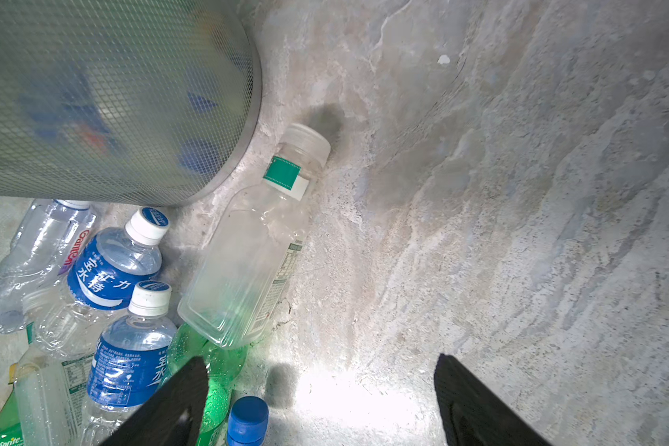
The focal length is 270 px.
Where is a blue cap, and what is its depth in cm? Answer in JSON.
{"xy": [250, 412], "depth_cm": 20.5}
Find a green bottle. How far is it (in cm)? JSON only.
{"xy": [223, 361], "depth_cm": 20.7}
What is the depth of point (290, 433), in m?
0.229
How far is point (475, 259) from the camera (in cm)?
19.3
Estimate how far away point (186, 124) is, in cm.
19.3
